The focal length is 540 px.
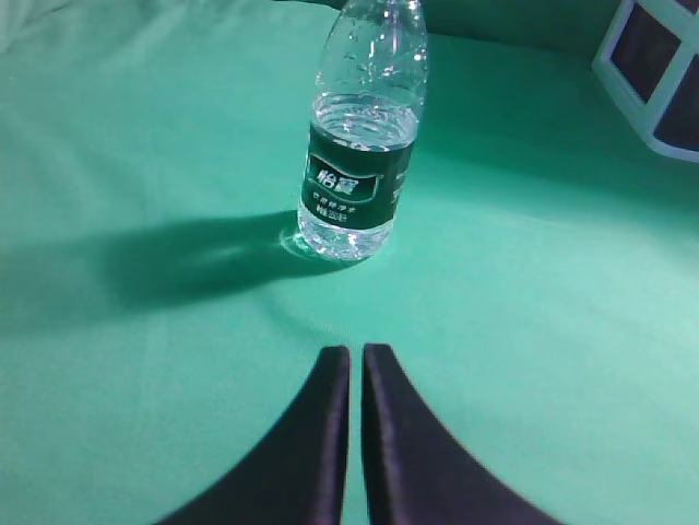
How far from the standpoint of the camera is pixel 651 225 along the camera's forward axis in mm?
419

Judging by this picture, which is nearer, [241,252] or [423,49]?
[423,49]

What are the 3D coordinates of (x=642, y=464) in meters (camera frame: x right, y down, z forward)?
(0.139, 0.104, 0.256)

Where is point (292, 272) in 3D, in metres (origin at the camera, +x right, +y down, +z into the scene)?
(-0.034, 0.017, 0.320)

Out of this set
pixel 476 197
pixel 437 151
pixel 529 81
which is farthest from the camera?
pixel 529 81

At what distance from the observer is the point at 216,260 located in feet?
1.041

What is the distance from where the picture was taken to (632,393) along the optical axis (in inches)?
11.34

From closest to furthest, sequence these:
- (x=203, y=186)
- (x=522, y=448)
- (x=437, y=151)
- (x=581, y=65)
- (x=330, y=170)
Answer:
(x=522, y=448), (x=330, y=170), (x=203, y=186), (x=437, y=151), (x=581, y=65)

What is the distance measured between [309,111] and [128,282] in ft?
0.812

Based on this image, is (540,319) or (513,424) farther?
(540,319)

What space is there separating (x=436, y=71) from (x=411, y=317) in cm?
37.4

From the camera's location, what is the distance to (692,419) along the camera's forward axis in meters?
0.280

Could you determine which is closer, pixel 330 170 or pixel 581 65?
pixel 330 170

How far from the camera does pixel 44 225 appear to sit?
31.8 centimetres

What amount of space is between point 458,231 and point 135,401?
9.11 inches

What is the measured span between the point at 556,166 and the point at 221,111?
292 mm

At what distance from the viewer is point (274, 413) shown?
0.815ft

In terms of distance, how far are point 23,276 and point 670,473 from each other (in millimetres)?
337

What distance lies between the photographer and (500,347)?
0.300 m

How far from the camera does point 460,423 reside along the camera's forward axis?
0.851 feet

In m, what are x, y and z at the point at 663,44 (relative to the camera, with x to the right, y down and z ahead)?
(0.316, -0.202, 0.546)

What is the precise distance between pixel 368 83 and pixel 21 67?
13.94 inches

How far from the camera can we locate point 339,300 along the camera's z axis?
0.308 metres
